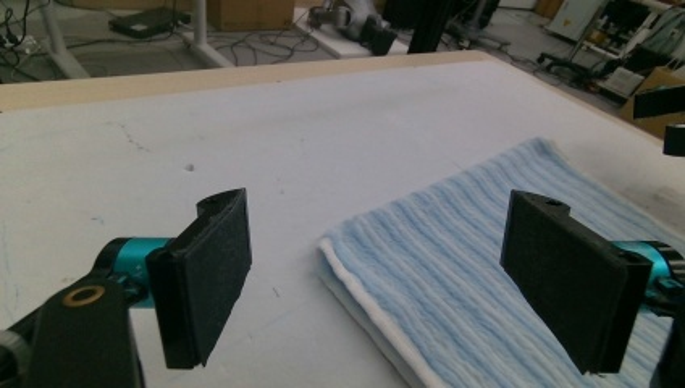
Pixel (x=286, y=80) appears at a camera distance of 33.9 cm.
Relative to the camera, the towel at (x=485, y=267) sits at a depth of 20.9 cm.
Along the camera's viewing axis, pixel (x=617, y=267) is 6.3 cm out.
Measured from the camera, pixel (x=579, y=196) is 29.8 cm away.
